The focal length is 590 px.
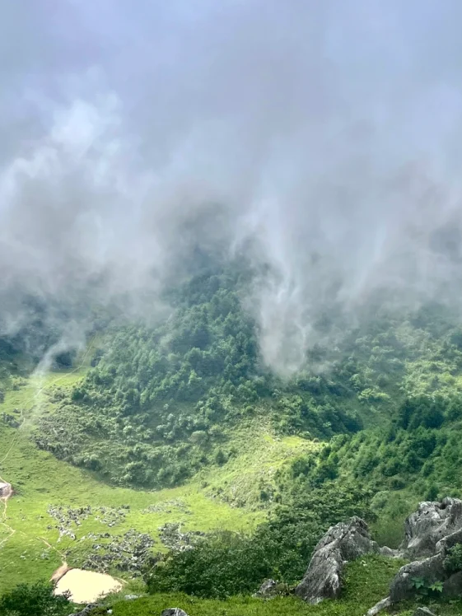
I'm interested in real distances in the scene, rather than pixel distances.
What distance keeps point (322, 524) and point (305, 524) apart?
2.33 metres

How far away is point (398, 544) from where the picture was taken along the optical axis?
5532 centimetres

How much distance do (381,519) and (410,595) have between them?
120 feet

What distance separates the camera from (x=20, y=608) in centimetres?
5136

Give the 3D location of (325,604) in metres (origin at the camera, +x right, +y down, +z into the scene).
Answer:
(6.12, 19.03, 37.22)

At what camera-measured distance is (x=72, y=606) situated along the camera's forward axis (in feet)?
176

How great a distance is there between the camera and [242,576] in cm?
4919

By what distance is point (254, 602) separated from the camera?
135 ft

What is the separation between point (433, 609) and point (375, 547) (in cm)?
1863

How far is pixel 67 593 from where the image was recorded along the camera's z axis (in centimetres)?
6410

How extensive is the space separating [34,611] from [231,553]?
56.1ft

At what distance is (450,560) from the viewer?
32.1 m

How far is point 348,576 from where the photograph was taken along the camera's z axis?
4072 centimetres

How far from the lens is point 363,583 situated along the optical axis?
39299mm

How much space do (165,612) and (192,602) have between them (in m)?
14.5

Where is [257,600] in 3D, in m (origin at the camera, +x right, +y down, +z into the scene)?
(1.97, 20.92, 41.68)

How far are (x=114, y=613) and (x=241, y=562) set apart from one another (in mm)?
14335

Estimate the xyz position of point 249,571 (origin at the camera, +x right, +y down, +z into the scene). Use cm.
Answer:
(166, 2242, 4975)
